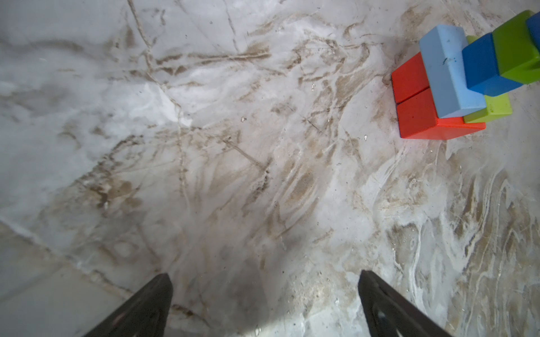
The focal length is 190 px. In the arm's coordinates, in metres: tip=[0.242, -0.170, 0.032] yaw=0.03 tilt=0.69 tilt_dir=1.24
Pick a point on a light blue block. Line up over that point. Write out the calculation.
Light blue block: pixel (443, 43)
Going straight down, the gripper lands at: (252, 271)
Offset right in the image ≈ 0.126 m
Offset up in the image ≈ 0.145 m
Image right, in the arm's axes = (cos(yaw), sin(yaw)) = (cos(0.03), sin(0.03)) = (1.000, 0.030)
Image up, in the arm's axes = (-sin(yaw), cos(yaw)) = (-0.030, 1.000)
Move = offset right * image right + offset up * image up = 0.126 * (1.000, 0.030) + 0.145 * (-0.030, 1.000) = (0.122, 0.149) m
Target = tip + move = (0.242, -0.170) + (0.122, 0.149) = (0.364, -0.021) m
Length of the move = sqrt(0.122^2 + 0.149^2) = 0.193 m
Lined up already (within 0.02 m)? 0.193 >= 0.02, so no
